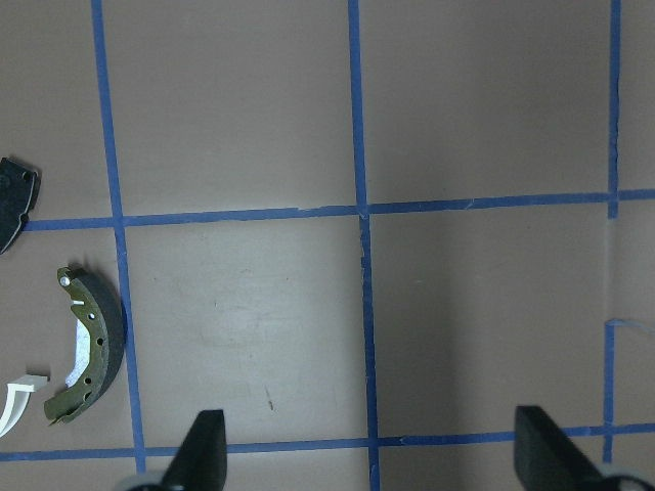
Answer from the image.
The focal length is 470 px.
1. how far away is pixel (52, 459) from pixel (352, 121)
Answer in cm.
46.5
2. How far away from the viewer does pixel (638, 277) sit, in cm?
46.9
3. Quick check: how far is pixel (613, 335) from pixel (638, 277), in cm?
6.2
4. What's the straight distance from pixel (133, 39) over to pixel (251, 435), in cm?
40.6
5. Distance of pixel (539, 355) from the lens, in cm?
47.8
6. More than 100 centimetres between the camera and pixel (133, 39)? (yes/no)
No.
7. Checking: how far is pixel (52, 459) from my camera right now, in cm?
49.4
